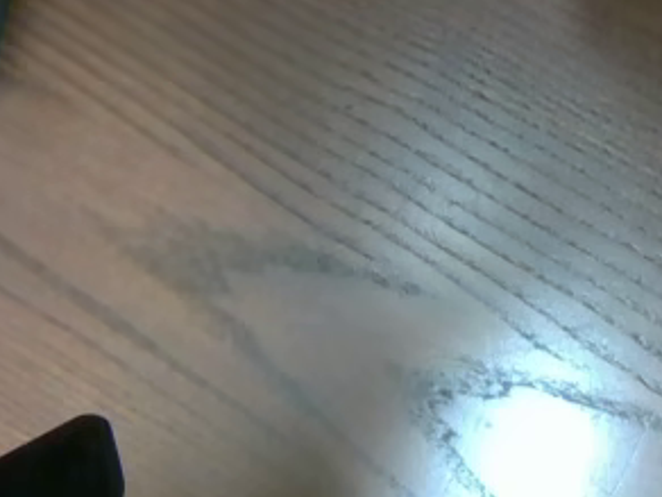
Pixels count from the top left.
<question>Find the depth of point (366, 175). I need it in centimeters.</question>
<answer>I'd estimate 22.5 centimeters.</answer>
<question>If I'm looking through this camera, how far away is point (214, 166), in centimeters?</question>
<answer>24.7 centimeters.</answer>
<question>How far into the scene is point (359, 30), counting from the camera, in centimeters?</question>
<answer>I'd say 21.0 centimeters.</answer>
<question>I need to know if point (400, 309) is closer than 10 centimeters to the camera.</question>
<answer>No.</answer>
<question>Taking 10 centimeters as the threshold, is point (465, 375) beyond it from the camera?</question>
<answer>Yes.</answer>
